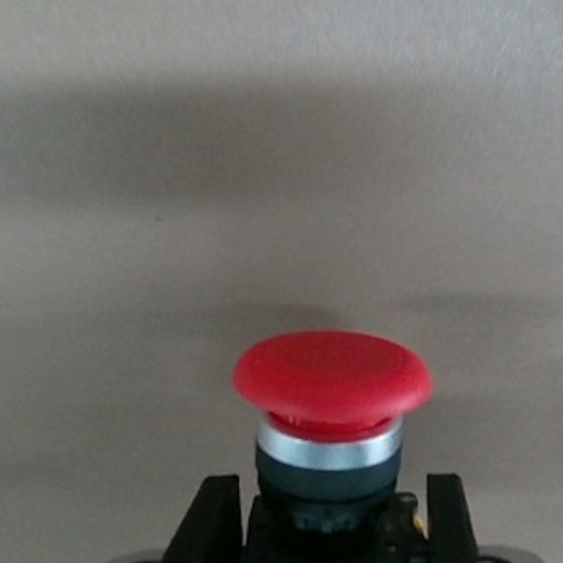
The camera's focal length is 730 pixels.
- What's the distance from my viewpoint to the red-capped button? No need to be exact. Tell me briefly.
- 137mm, roughly.
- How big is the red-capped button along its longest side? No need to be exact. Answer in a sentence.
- I'd say 38mm.
